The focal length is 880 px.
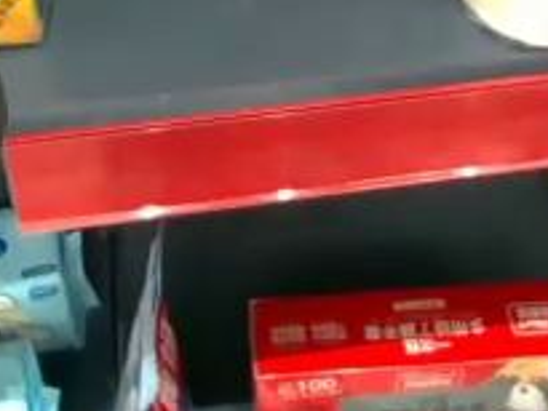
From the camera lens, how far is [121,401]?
585mm

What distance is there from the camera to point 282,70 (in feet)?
1.164

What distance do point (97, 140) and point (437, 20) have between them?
0.511ft

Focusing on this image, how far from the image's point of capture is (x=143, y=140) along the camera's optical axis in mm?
339

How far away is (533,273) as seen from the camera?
2.652 ft

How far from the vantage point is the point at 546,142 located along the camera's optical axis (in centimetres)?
36.5

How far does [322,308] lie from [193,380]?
0.533 ft

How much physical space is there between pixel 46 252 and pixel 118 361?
115 millimetres

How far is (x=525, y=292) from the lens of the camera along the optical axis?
25.49 inches

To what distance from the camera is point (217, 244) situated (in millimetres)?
834

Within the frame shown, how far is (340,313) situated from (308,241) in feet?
0.679

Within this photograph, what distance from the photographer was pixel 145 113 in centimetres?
33.9

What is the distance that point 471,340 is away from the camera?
62.1 cm

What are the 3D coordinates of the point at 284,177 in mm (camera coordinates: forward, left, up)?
(355, -3, 12)

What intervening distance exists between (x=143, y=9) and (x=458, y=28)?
0.140m

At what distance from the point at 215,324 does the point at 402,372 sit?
0.217 metres

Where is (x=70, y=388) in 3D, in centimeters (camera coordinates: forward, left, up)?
(73.2, 16.8, -14.9)

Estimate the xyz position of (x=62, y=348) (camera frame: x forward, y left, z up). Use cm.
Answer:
(74.9, 18.0, -11.9)
